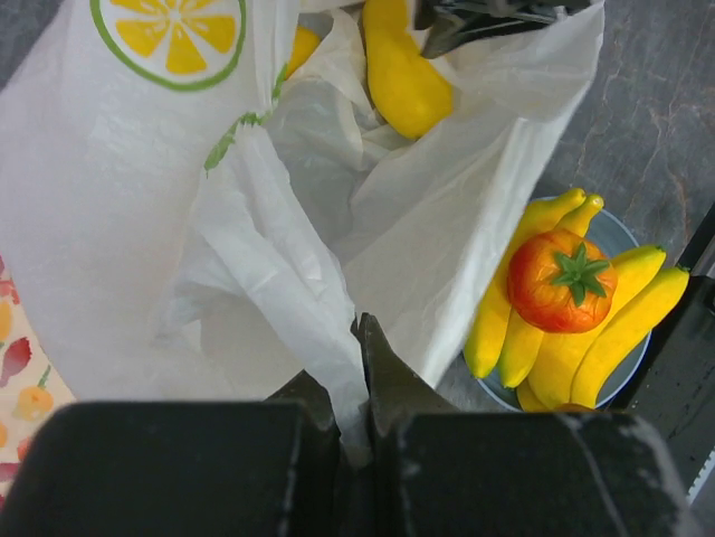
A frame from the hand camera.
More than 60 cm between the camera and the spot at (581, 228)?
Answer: no
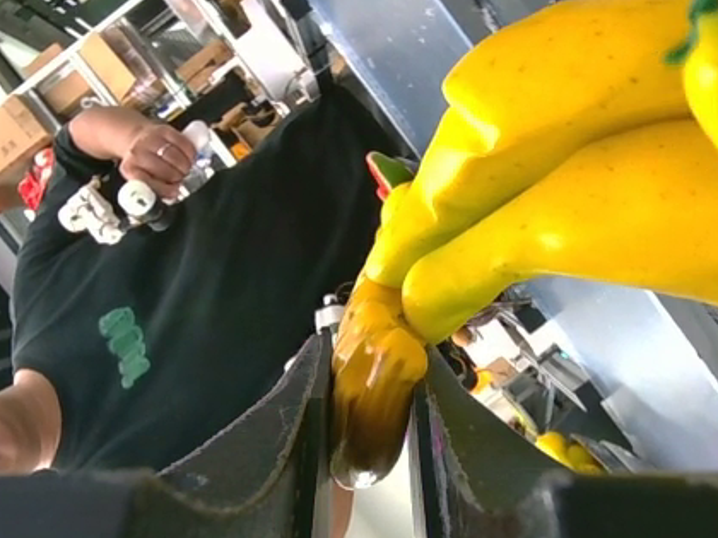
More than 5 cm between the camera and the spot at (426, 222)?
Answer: yes
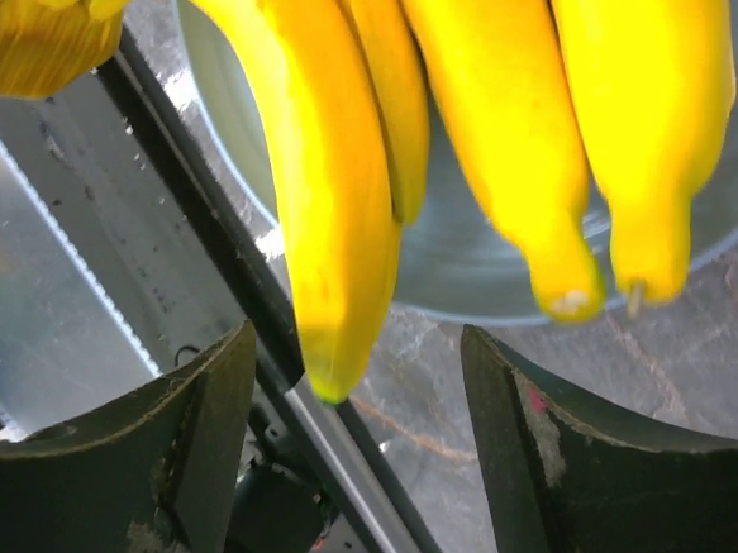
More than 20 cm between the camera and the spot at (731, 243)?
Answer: no
